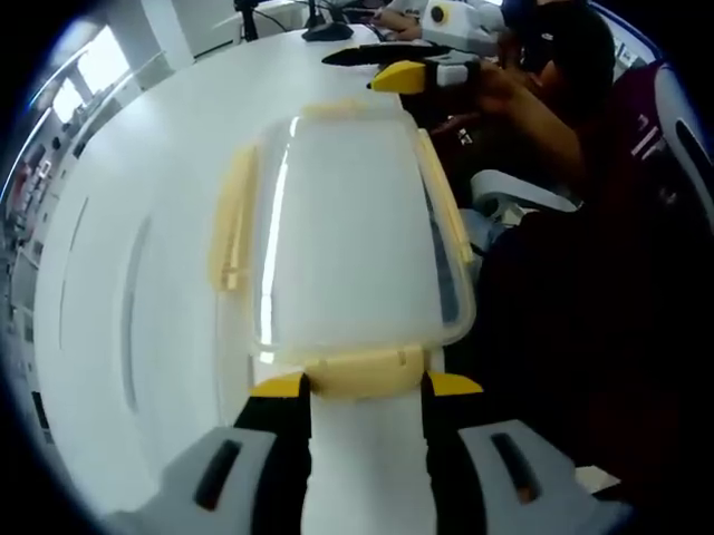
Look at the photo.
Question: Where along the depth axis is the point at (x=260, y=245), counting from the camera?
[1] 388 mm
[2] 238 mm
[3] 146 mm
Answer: [3] 146 mm

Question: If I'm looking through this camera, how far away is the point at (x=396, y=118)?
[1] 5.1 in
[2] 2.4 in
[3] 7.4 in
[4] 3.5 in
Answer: [3] 7.4 in

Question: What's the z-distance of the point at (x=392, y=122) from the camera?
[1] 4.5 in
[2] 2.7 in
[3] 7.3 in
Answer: [3] 7.3 in

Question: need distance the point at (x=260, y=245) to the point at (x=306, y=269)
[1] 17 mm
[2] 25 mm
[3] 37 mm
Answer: [3] 37 mm

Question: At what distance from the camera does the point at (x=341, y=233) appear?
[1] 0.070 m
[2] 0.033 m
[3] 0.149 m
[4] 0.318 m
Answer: [3] 0.149 m

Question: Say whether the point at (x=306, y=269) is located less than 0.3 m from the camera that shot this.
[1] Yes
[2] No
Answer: [1] Yes

